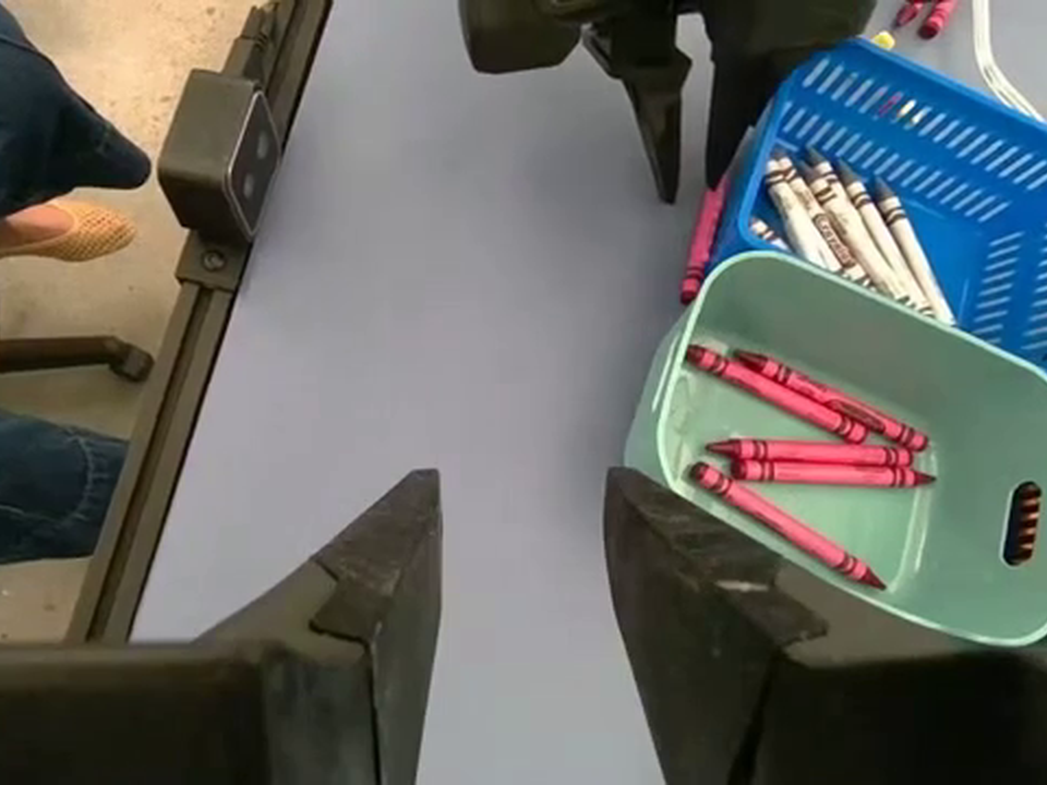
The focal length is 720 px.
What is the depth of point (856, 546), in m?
0.294
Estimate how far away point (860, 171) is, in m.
0.338
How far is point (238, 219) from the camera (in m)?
0.262
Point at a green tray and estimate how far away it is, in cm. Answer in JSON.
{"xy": [773, 308], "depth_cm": 27.9}
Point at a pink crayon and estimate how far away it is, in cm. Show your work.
Pixel: (709, 478)
Edge pixels: (692, 468), (884, 587)
Span in pixels = sqrt((884 - 692)**2 + (587 - 468)**2) = 226 px
Real span ~ 9.3 cm
Distance = focal length * real span / span in pixels = 720 * 9.3 / 226 = 29.6 cm
